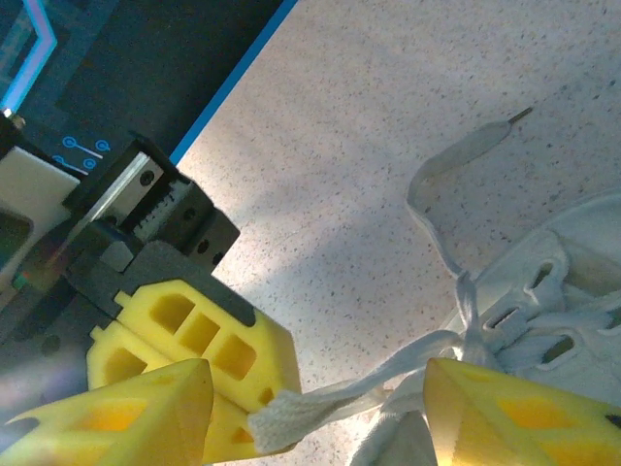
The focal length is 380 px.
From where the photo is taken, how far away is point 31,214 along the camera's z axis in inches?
5.31

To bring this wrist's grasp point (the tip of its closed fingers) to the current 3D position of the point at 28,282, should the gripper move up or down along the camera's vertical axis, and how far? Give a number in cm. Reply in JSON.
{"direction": "up", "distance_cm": 2.0}

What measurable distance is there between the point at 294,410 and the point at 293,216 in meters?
0.295

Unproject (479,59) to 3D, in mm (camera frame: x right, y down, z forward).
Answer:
(140, -148, 315)

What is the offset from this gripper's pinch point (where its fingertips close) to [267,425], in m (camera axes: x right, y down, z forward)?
(-0.014, 0.018, 0.012)

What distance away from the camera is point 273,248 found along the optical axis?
1.296 ft

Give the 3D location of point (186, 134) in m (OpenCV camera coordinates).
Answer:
(-0.211, -0.173, 0.638)

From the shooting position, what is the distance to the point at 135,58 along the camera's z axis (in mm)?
546

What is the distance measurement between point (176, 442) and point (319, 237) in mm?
292

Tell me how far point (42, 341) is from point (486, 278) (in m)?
0.208

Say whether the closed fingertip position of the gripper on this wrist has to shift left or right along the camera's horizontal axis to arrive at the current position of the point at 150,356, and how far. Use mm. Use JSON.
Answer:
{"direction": "left", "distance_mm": 48}

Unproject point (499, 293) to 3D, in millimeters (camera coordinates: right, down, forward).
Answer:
(100, 30, 201)

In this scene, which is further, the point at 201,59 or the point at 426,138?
the point at 201,59

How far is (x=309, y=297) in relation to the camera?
1.127ft

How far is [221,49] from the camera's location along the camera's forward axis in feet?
1.952

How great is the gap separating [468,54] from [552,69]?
0.241 feet

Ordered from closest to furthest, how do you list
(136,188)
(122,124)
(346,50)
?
1. (136,188)
2. (346,50)
3. (122,124)

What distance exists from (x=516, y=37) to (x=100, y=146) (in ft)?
1.890

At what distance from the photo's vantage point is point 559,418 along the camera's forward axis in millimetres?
65

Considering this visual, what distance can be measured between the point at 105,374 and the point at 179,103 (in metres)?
0.589

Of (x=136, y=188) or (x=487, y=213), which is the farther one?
(x=487, y=213)

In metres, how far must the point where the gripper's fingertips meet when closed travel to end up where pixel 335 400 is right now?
0.023

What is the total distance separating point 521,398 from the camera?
70 millimetres

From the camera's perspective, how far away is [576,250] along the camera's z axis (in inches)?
7.29

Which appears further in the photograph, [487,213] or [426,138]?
[426,138]

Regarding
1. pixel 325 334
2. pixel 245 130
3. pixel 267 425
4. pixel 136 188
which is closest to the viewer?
pixel 267 425

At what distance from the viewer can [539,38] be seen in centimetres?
28.8
